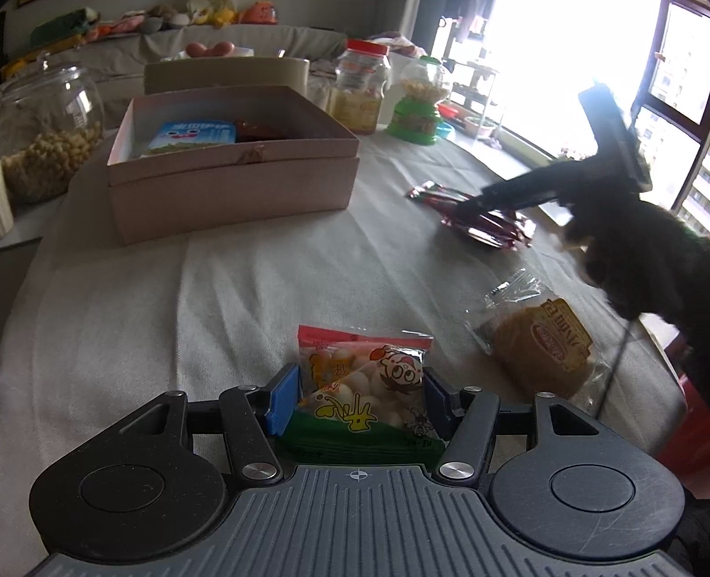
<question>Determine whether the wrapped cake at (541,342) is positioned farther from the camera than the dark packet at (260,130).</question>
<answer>Nope</answer>
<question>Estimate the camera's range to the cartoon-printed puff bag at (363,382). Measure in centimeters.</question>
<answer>About 13.2 centimeters from the camera.</answer>
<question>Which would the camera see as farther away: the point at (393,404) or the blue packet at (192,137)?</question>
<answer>The blue packet at (192,137), I'd say.</answer>
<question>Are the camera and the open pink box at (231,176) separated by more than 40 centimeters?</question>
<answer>Nope</answer>
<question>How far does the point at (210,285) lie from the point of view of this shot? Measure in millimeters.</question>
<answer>The camera is 198 millimeters from the point at (210,285).</answer>
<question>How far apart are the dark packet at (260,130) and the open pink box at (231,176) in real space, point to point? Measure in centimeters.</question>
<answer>~15.1 centimeters</answer>
